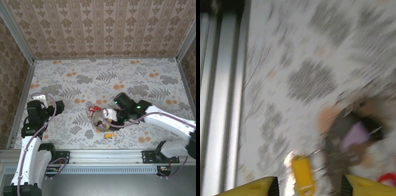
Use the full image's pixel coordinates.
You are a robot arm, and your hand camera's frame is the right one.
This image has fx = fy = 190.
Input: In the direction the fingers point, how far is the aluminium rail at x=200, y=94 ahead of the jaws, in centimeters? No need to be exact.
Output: Roughly 17 cm ahead of the tips.
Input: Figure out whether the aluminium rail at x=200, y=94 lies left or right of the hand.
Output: Left, I think.
